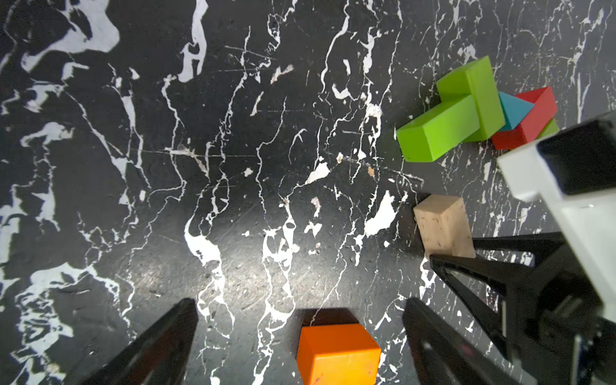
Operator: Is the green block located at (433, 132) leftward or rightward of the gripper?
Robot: Right, judging by the image.
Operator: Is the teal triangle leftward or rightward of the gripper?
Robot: Right, judging by the image.
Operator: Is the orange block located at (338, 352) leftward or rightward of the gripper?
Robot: Right, judging by the image.
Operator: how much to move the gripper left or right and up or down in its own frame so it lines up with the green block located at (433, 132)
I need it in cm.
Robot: The alignment correction needed for the green block located at (433, 132) in the gripper's own frame is 10.3 centimetres to the right and 4.9 centimetres up.
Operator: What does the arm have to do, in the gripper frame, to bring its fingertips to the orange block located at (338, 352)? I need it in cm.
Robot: Shift 2.8 centimetres to the right, 8.4 centimetres down and 2.8 centimetres forward.
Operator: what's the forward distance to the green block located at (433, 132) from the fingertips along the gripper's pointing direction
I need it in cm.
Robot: 10.6 centimetres.
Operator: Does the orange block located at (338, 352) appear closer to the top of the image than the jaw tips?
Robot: No.
